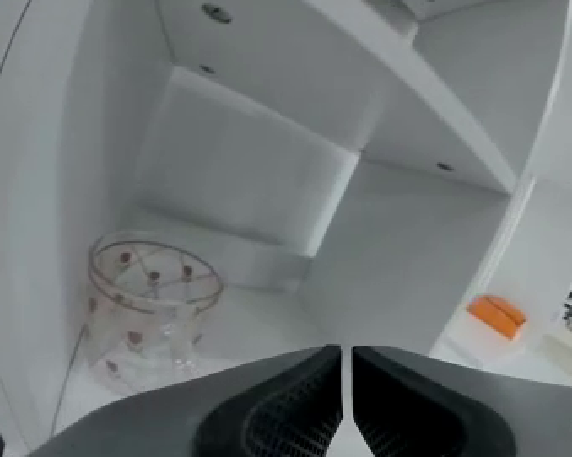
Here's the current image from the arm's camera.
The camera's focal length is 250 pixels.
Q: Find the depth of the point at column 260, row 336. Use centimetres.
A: ~28.1 centimetres
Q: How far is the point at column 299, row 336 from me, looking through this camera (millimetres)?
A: ~302 millimetres
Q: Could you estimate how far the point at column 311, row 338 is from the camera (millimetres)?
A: ~306 millimetres
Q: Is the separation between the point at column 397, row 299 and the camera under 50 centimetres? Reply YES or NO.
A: YES
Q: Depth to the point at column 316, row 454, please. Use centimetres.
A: ~8.1 centimetres
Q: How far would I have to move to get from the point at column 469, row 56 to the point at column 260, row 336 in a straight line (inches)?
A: ~15.7 inches
